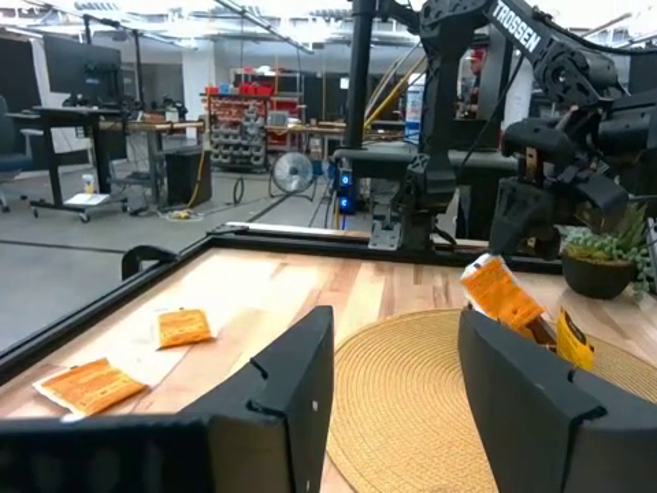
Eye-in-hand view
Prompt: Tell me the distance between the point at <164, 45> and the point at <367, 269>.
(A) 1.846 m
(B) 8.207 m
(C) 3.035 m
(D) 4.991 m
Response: (D)

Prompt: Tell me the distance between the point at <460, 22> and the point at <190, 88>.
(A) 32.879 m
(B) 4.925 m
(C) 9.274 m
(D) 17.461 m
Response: (B)

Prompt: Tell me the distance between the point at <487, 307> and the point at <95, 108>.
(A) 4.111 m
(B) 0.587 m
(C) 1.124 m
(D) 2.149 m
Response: (A)

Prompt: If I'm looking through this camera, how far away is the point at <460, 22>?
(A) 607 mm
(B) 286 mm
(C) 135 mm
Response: (A)

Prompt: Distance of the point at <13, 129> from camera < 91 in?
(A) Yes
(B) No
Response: (B)

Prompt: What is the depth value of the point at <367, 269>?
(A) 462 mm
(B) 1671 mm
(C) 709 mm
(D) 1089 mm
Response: (C)

